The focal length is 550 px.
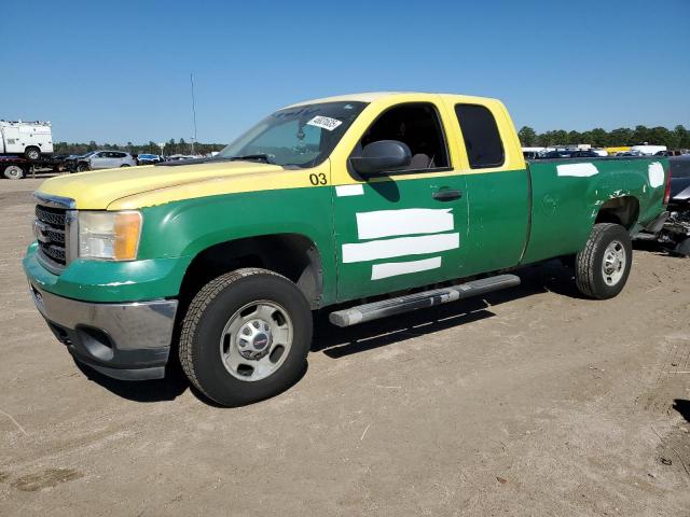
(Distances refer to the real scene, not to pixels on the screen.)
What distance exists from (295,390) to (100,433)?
1.18m

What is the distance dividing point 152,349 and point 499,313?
347 cm

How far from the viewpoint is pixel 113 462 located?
278 cm

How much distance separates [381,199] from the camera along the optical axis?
371 centimetres

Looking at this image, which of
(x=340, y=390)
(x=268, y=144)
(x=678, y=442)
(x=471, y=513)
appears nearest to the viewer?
(x=471, y=513)

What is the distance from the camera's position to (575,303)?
18.7 feet

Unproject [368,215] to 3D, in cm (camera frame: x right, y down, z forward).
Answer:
(15, -28, 365)

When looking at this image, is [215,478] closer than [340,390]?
Yes

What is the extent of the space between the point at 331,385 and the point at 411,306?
0.79 metres

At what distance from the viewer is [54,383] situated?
12.2 feet

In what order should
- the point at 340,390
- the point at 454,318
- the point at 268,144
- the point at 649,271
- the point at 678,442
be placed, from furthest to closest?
the point at 649,271 → the point at 454,318 → the point at 268,144 → the point at 340,390 → the point at 678,442

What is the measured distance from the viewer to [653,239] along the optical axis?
865cm

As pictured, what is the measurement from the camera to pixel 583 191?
511 cm

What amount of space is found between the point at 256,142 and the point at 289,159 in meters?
0.79

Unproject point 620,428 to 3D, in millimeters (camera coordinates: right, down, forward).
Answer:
(1559, 961, 3094)

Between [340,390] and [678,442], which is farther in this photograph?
[340,390]

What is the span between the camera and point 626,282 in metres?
6.57

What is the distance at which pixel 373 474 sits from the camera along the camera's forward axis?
266cm

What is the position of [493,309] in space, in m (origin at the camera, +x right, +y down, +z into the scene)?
(1.48, 0.51, 5.46)

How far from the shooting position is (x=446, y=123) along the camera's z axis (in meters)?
4.30

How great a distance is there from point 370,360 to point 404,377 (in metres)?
0.40

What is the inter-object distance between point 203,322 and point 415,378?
153cm

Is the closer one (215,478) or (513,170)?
(215,478)
